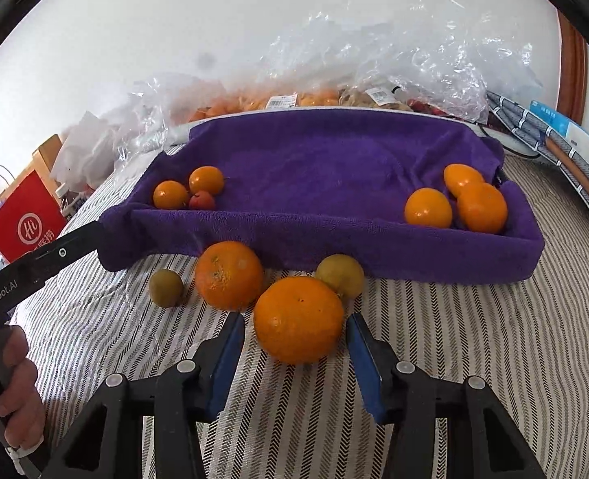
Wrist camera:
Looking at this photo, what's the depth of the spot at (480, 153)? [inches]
7.4
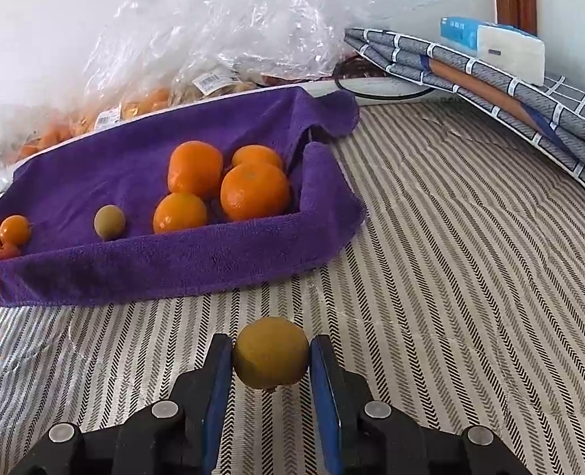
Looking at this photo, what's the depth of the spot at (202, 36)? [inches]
15.2
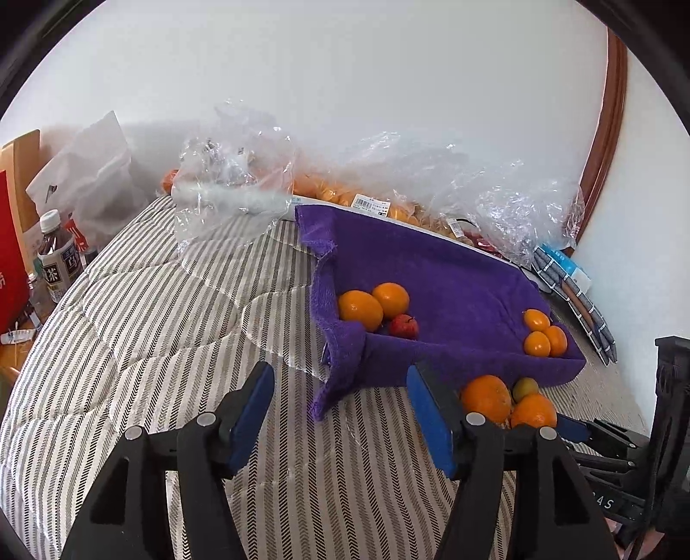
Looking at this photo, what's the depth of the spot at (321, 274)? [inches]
7.4
